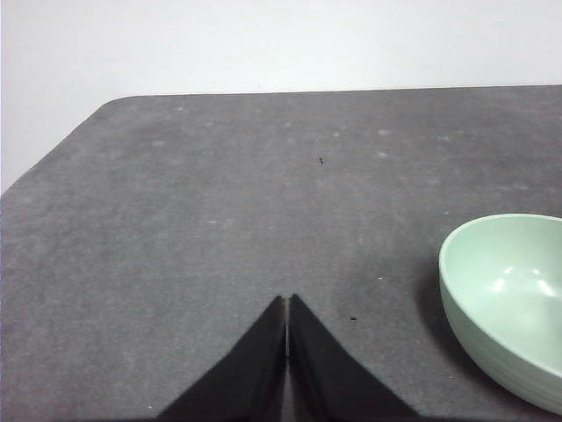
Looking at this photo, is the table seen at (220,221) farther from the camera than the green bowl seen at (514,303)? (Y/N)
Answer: Y
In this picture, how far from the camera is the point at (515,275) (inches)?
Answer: Close to 11.0 inches.
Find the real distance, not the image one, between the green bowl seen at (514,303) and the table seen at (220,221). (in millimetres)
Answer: roughly 247 millimetres
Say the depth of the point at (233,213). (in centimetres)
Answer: Somewhere near 38.8 centimetres.
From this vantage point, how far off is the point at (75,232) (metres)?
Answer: 0.365 metres.
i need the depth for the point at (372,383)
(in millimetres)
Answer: Close to 76 millimetres.
